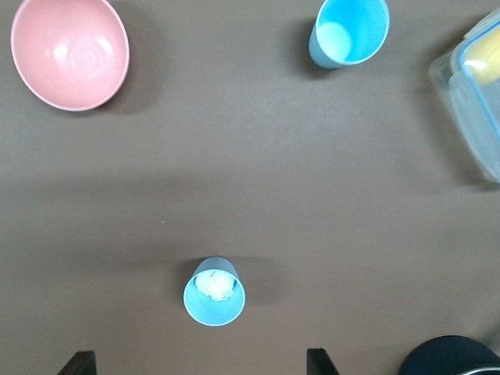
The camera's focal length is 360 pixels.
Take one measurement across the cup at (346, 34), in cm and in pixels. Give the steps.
Actual span ≈ 7.9 cm
Endpoints: (311, 34), (387, 34)
Span in the image = 387 - 311 = 76 px
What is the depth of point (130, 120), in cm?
47.3
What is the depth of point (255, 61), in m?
0.455
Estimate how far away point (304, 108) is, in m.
0.468
